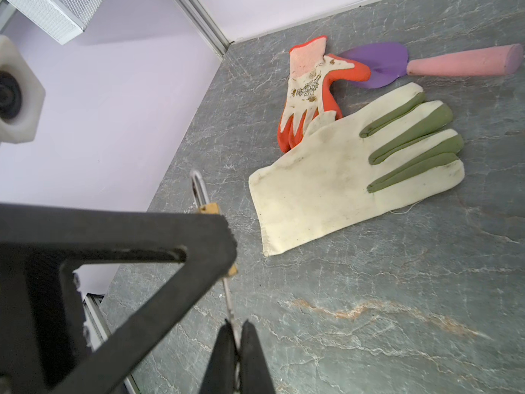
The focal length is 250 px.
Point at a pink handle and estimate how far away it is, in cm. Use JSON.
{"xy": [493, 61], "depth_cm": 24.6}
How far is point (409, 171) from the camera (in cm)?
27.7
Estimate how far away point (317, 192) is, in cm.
34.2
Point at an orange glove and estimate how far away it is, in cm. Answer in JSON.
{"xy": [315, 69], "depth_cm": 42.1}
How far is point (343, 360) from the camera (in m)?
0.26
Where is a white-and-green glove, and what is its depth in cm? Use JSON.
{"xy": [370, 162], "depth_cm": 31.0}
